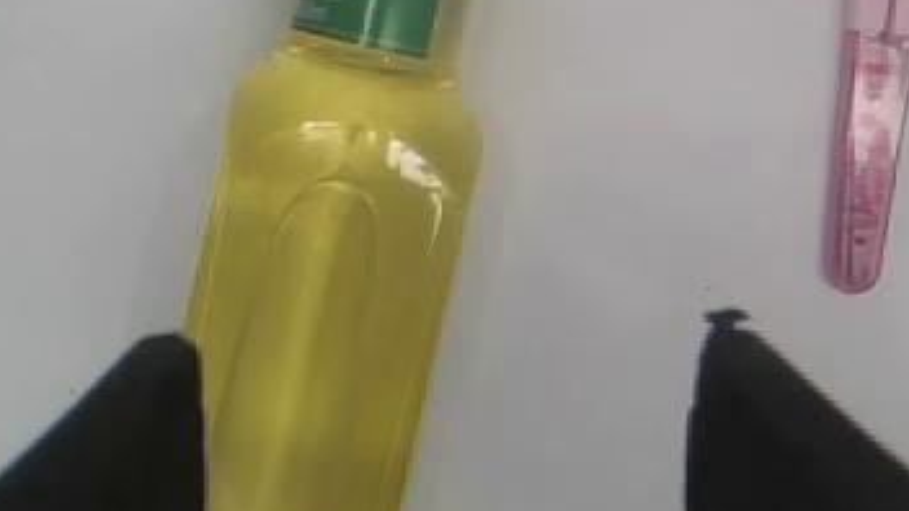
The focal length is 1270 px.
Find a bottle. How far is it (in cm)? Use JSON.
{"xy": [347, 316], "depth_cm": 28.2}
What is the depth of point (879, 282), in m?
0.341
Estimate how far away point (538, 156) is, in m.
0.334
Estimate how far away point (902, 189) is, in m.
0.340
